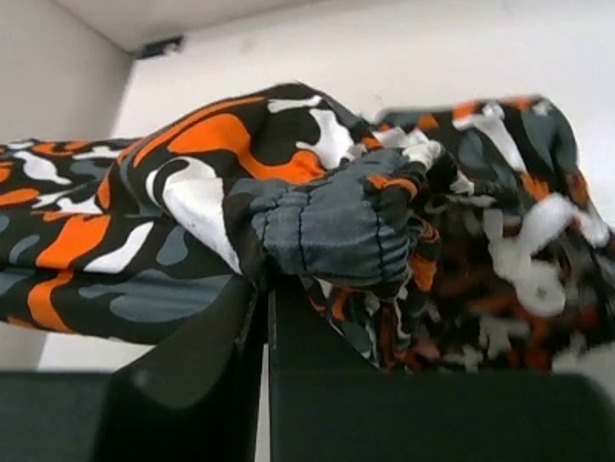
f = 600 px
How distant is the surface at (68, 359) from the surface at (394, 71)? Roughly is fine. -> About 0.62 m
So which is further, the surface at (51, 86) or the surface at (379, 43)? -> The surface at (51, 86)
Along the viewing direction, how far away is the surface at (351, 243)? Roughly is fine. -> About 0.13 m
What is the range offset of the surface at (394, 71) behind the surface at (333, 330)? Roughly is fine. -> About 0.62 m
